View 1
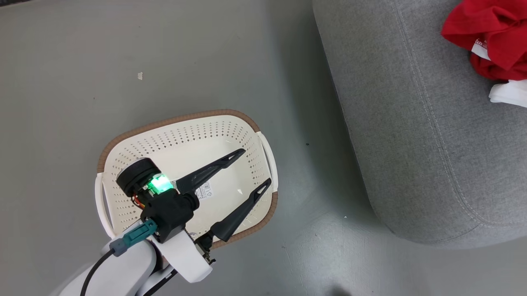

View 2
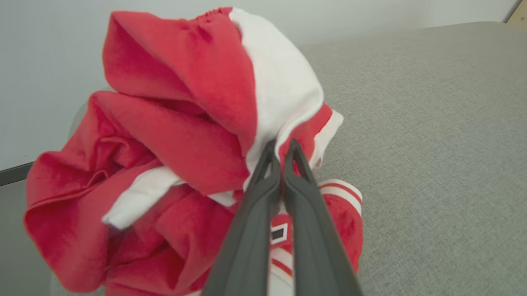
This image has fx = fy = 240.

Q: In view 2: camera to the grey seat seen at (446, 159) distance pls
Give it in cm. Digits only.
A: 23.4
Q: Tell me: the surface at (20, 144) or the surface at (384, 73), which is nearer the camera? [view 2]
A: surface at (384, 73)
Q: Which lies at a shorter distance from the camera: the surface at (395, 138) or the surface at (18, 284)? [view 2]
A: surface at (395, 138)
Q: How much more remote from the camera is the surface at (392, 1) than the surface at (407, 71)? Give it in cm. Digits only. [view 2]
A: 26.0
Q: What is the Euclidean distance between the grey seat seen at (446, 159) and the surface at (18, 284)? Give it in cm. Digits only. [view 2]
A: 66.6
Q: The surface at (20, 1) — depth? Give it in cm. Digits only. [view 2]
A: 36.3
